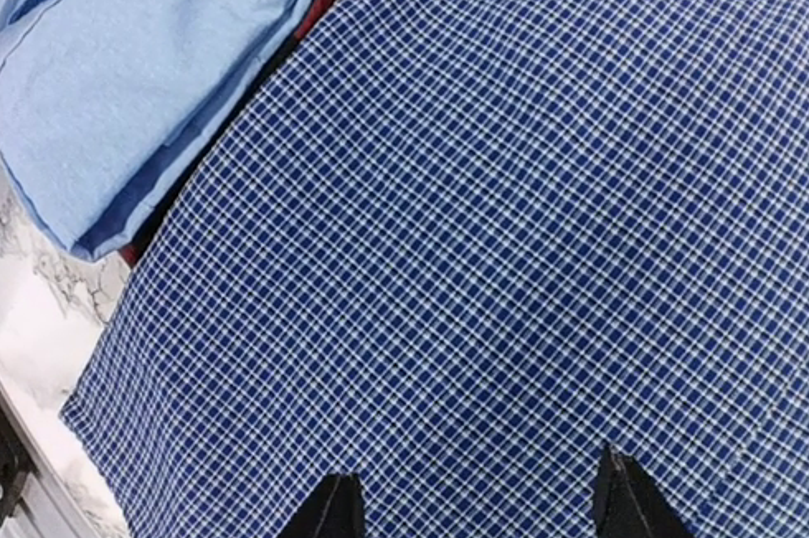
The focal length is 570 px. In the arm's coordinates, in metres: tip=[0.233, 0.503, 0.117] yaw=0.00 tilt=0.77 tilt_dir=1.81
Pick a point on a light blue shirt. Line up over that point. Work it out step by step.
Light blue shirt: at (142, 2)
Spot straight below the gripper: (527, 439)
Gap right in the image ≈ -0.151 m
Gap up in the image ≈ 0.172 m
Image right, in the arm's axes = (cos(yaw), sin(yaw)) = (cos(0.00), sin(0.00)) = (1.000, 0.000)
Image up, in the arm's axes = (-sin(yaw), cos(yaw)) = (0.000, 1.000)
Move = gap right × image right + gap up × image up = -0.151 × (1.000, 0.000) + 0.172 × (0.000, 1.000) = (-0.151, 0.172) m
Target = tip + move = (0.233, 0.503) + (-0.151, 0.172) = (0.082, 0.675) m
Length of the move = √((-0.151)² + 0.172²) = 0.229 m
Lined up already (within 0.02 m)? 0.229 ≥ 0.02, so no
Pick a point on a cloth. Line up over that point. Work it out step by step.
Cloth: at (638, 184)
Spot straight below the gripper: (527, 439)
Gap right in the image ≈ 0.044 m
Gap up in the image ≈ 0.090 m
Image right, in the arm's axes = (cos(yaw), sin(yaw)) = (cos(0.00), sin(0.00)) = (1.000, 0.000)
Image up, in the arm's axes = (-sin(yaw), cos(yaw)) = (0.000, 1.000)
Move = gap right × image right + gap up × image up = 0.044 × (1.000, 0.000) + 0.090 × (0.000, 1.000) = (0.044, 0.090) m
Target = tip + move = (0.233, 0.503) + (0.044, 0.090) = (0.277, 0.593) m
Length of the move = √(0.044² + 0.090²) = 0.100 m
Lined up already (within 0.02 m)? 0.100 ≥ 0.02, so no
